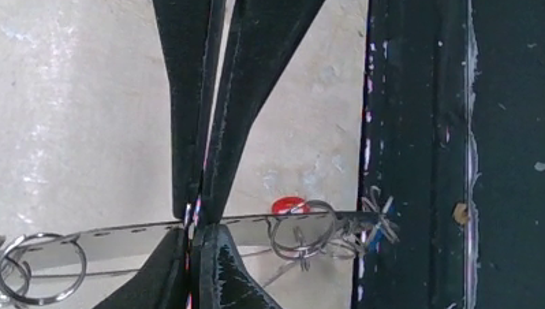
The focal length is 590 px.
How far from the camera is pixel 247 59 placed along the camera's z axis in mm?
119

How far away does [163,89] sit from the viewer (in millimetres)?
370

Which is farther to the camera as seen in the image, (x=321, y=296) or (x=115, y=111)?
(x=115, y=111)

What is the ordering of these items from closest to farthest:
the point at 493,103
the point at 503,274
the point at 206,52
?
the point at 206,52, the point at 503,274, the point at 493,103

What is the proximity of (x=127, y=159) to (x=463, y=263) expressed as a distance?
207 mm

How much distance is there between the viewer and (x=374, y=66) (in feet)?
1.230

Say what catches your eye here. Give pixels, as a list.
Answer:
- keyring (44, 271)
- red tag (286, 207)

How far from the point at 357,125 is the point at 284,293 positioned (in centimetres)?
11.1

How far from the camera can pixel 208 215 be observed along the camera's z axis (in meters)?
0.144

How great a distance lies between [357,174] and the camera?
0.360m

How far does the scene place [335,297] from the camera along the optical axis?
1.125ft

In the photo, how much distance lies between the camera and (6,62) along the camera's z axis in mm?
372

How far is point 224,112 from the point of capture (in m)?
0.128

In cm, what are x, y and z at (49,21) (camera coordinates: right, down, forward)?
(-14.9, -8.9, 37.9)

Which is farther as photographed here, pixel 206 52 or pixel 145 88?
pixel 145 88

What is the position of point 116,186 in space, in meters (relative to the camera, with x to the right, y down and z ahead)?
(-0.096, 0.020, 0.354)

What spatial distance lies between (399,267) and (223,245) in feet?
0.749

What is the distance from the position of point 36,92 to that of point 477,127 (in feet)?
0.907
